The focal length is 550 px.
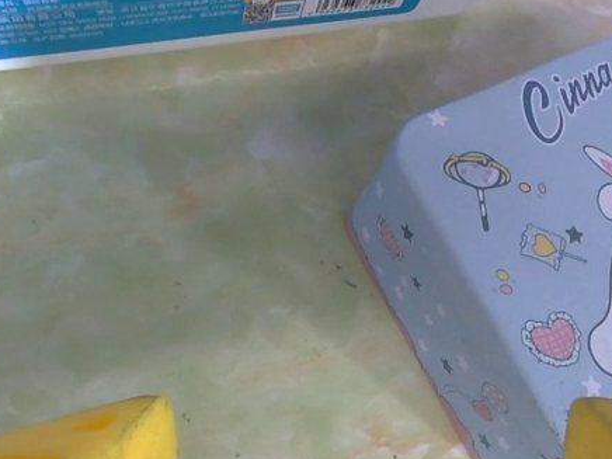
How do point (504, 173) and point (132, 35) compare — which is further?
point (132, 35)

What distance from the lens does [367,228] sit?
0.690ft

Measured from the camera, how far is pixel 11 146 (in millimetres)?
221

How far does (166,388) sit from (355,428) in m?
0.072

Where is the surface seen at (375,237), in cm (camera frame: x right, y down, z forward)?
(2.6, 0.3, 20.7)

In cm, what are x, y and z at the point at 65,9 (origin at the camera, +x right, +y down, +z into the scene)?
(-8.2, -7.5, 19.5)

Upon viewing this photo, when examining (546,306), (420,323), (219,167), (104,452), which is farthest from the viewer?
(219,167)

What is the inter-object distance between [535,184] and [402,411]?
4.09 inches

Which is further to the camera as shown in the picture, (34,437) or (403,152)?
(403,152)

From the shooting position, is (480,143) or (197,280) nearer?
(480,143)

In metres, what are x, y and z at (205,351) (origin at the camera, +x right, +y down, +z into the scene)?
(-0.037, 0.045, 0.211)

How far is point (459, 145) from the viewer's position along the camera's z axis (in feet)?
0.554

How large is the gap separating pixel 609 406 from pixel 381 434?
14.2 cm

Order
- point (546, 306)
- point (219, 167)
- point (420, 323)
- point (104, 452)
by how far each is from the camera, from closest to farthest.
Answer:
point (104, 452), point (546, 306), point (420, 323), point (219, 167)

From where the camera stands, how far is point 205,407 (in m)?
0.205

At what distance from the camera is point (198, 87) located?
0.796 feet

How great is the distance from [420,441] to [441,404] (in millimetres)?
16

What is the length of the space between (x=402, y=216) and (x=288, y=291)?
65 mm

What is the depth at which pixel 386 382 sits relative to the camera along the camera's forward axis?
21.8 centimetres

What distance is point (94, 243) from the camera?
0.708 feet

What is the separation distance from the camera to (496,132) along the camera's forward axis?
172 millimetres

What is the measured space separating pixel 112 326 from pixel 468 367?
12.7 cm

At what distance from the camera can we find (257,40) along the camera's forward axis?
0.836 ft
